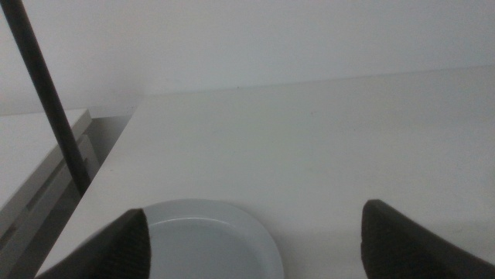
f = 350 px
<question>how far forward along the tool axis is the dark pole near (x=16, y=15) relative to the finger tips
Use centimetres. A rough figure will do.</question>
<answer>26 centimetres.</answer>
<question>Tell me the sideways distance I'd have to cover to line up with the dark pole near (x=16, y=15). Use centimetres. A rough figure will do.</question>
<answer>Left 22 centimetres.</answer>
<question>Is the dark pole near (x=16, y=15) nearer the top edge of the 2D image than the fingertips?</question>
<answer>Yes.</answer>
